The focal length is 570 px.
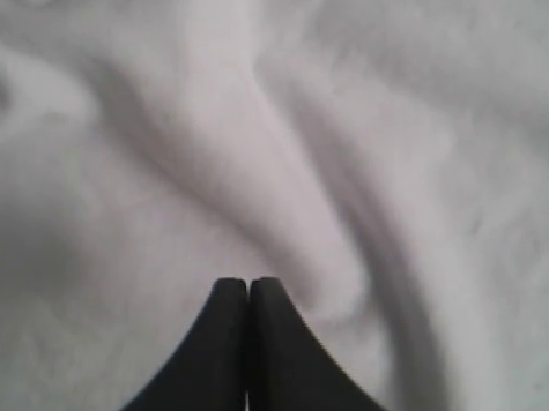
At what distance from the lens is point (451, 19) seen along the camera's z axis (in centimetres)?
17.0

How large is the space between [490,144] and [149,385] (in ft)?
0.44

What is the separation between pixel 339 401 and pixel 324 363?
0.01 m

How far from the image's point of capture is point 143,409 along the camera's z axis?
0.239 feet

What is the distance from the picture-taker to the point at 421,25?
0.17 meters

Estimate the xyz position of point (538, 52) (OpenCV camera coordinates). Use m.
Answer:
(0.079, -0.046, 0.174)

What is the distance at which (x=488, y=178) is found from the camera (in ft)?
0.58

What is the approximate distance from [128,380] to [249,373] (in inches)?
3.30

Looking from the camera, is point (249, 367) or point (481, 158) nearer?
point (249, 367)

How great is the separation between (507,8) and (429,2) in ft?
0.08

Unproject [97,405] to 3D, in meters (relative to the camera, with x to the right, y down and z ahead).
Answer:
(-0.054, 0.060, 0.176)

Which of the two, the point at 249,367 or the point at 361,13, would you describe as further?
the point at 361,13

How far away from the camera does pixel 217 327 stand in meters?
0.10

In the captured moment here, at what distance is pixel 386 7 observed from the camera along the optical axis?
0.17m

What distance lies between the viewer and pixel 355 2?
16.8 cm

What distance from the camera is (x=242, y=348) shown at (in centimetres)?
9.5

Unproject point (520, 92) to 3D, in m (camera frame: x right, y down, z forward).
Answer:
(0.074, -0.034, 0.175)

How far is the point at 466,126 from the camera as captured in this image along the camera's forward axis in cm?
17.4

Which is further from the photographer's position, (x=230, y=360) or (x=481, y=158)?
(x=481, y=158)
